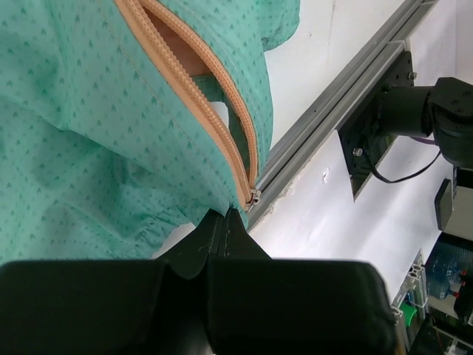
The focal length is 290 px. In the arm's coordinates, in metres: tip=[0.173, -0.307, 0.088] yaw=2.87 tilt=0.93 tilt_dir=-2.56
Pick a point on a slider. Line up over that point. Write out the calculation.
Slider: pixel (253, 197)
Where the gripper would land: (158, 185)
Offset right in the picture ≈ 0.012 m
Offset up in the picture ≈ 0.009 m, ignoring height (the point only appears below the landing spot because of the viewpoint)
Picture right, in the arm's axes = (cos(yaw), sin(yaw)) = (cos(2.87), sin(2.87)) = (-0.963, 0.268)
Picture up, in the arm's axes = (-sin(yaw), cos(yaw)) = (-0.268, -0.963)
Move = offset right × picture right + offset up × picture up = 0.012 × (-0.963, 0.268) + 0.009 × (-0.268, -0.963) = (-0.014, -0.005) m
Target = tip + move = (0.173, -0.307) + (-0.014, -0.005) = (0.159, -0.312) m
Distance to move = √((-0.014)² + (-0.005)²) = 0.015 m
Lined up to begin with (within 0.02 m)? 0.015 < 0.02, so yes
